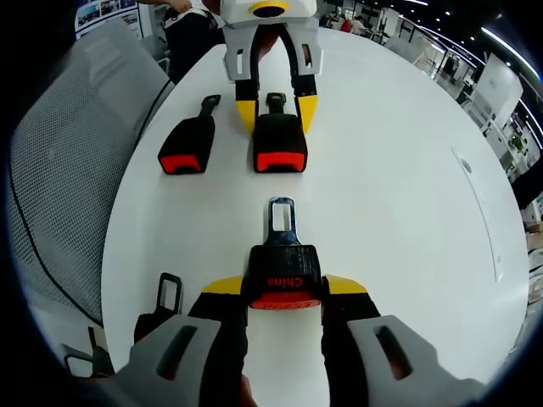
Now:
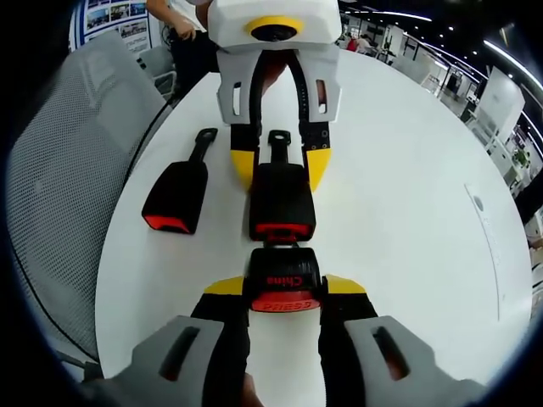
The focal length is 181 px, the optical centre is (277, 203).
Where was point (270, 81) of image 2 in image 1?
[265, 50]
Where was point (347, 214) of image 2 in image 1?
[339, 156]
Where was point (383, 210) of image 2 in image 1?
[372, 156]
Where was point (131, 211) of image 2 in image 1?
[143, 166]
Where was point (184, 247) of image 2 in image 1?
[194, 185]
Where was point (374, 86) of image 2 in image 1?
[368, 60]
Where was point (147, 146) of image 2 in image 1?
[155, 114]
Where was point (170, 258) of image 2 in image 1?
[180, 196]
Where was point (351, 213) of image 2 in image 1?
[343, 155]
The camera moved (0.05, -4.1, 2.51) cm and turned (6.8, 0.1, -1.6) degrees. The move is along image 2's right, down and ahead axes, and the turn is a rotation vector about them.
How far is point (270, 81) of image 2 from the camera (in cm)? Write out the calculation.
Match in image 1: (265, 50)
Lens distortion: too large to triangulate
Estimated depth ≈ 13.9 cm
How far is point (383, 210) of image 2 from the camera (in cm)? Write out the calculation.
Match in image 1: (372, 156)
Lens distortion: too large to triangulate
Estimated depth ≈ 18.6 cm
